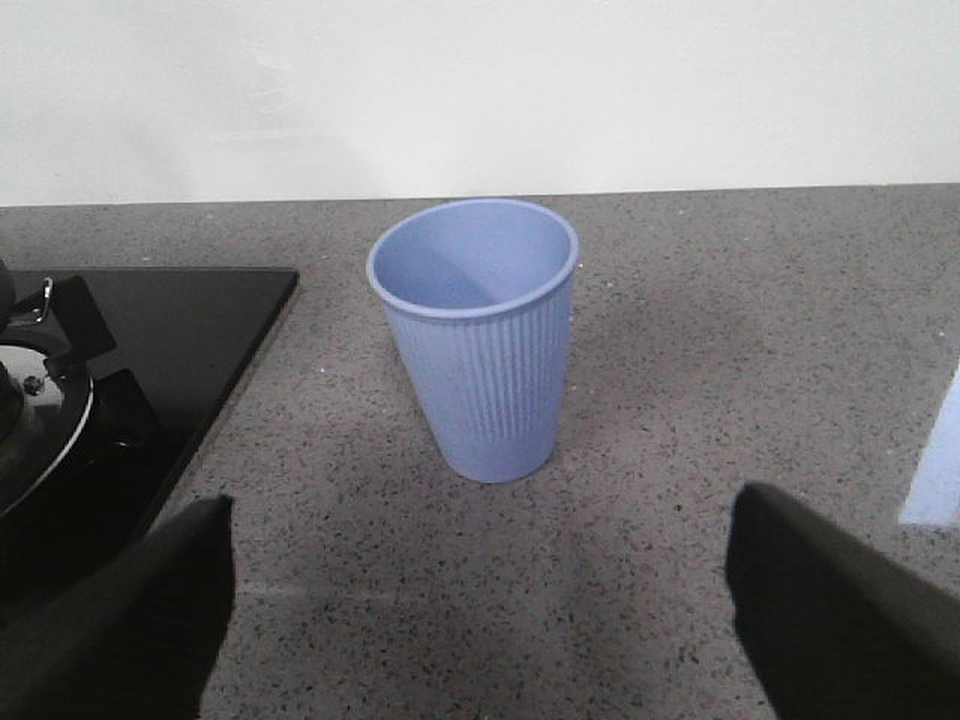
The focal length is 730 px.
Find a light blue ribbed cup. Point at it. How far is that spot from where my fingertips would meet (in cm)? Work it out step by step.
Where the fingertips would meet: at (490, 543), depth: about 11.7 cm
Light blue ribbed cup: at (471, 276), depth: about 32.5 cm
Forward = object depth - fingertip depth = 32.5 - 11.7 = 20.8 cm
Right of the fingertips: about -0.7 cm
Down from the fingertips: about -6.2 cm
Total distance = sqrt(forward^2 + right^2 + down^2) = sqrt(20.8^2 + (-0.7)^2 + (-6.2)^2) = 21.7 cm
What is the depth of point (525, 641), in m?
0.275
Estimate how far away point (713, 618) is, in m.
0.274
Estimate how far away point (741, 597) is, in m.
0.112
